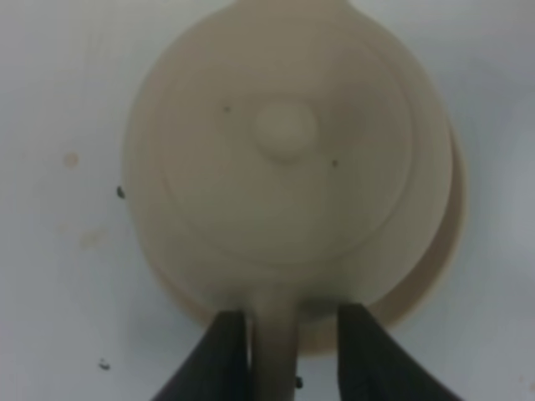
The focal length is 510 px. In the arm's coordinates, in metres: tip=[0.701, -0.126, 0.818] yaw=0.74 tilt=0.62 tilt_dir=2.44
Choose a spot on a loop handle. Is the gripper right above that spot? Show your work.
Loop handle: at (276, 335)
Spot straight below the gripper: (280, 327)
Gap right in the picture: about -0.001 m
Gap up in the picture: about -0.002 m
Picture right, in the arm's axes = (cos(yaw), sin(yaw)) = (cos(0.74), sin(0.74)) = (0.738, 0.674)
Picture up, in the arm's axes = (-sin(yaw), cos(yaw)) = (-0.674, 0.738)
Move = gap right * picture right + gap up * picture up = -0.001 * (0.738, 0.674) + (-0.002) * (-0.674, 0.738) = (0.001, -0.002) m
New position = tip + move = (0.701, -0.126) + (0.001, -0.002) = (0.702, -0.128) m
Distance to move = sqrt(0.001^2 + (-0.002)^2) = 0.002 m
Lined up (within 0.02 m)? 0.002 < 0.02, so yes
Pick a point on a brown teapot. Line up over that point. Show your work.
Brown teapot: at (288, 146)
Spot straight below the gripper: (280, 327)
Gap right in the picture: about 0.003 m
Gap up in the picture: about 0.045 m
Picture right, in the arm's axes = (cos(yaw), sin(yaw)) = (cos(0.74), sin(0.74)) = (0.738, 0.674)
Picture up, in the arm's axes = (-sin(yaw), cos(yaw)) = (-0.674, 0.738)
Move = gap right * picture right + gap up * picture up = 0.003 * (0.738, 0.674) + 0.045 * (-0.674, 0.738) = (-0.028, 0.035) m
New position = tip + move = (0.701, -0.126) + (-0.028, 0.035) = (0.673, -0.091) m
Distance to move = sqrt((-0.028)^2 + 0.035^2) = 0.045 m
Lined up before the move (within 0.02 m)? 0.045 >= 0.02, so no
